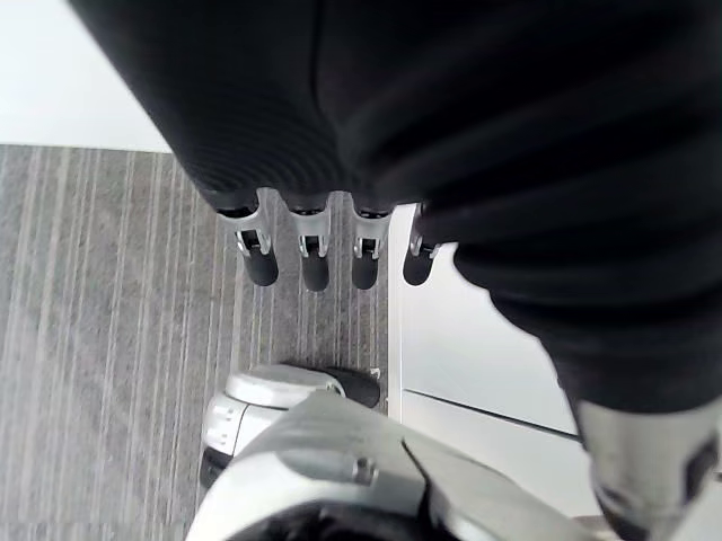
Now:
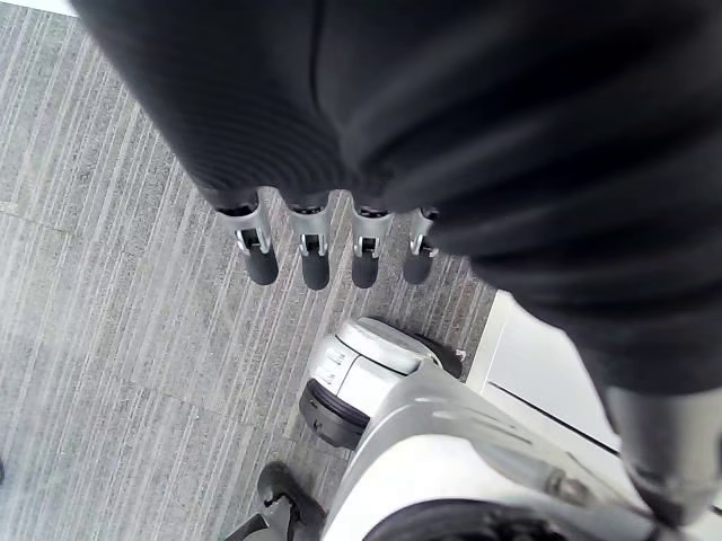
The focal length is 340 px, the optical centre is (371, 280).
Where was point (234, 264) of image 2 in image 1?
[115, 352]
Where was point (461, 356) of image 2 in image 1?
[377, 374]
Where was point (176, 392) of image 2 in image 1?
[79, 516]
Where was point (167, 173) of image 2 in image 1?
[13, 274]
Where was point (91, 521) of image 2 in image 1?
out of view
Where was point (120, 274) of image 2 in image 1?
out of view
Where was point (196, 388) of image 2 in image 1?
[102, 503]
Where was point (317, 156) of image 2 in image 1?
on the gripper
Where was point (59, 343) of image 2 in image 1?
out of view
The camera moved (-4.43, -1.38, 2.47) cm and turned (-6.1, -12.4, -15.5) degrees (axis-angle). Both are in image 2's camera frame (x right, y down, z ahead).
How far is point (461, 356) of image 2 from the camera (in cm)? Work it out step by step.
Same point in image 1: (377, 374)
Lens distortion: small
Without the rotation = (377, 374) rotated by (6.1, 12.4, 15.5) degrees = (429, 346)
Shift in x = 429 - 461 = -32 px
Pixels from centre = 429 - 371 = 58 px
Depth = (focal length * move right - pixels from centre * move ahead) / shift = (340 * (-4.43) - 58 * 2.47) / (-32) = (-1506.2 - 143.26) / (-32) = -1649.46 / (-32) = 51.5 cm
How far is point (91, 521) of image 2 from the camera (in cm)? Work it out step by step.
Same point in image 1: out of view, so can't triangulate
Depth by eye: about 54.8 cm
